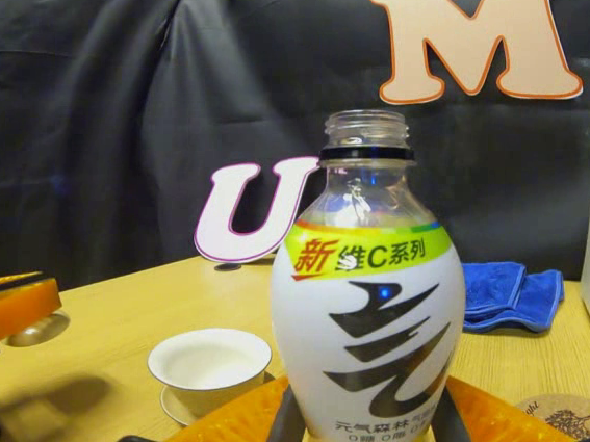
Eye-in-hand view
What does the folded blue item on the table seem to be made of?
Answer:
Soft cloth
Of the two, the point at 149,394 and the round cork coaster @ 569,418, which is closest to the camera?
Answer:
the round cork coaster @ 569,418
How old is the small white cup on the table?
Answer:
Can't tell from the photo
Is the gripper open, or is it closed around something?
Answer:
Closed around a bottle
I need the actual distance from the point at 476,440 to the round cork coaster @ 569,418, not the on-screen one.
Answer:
approximately 194 millimeters
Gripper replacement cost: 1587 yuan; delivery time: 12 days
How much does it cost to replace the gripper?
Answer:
1587 yuan
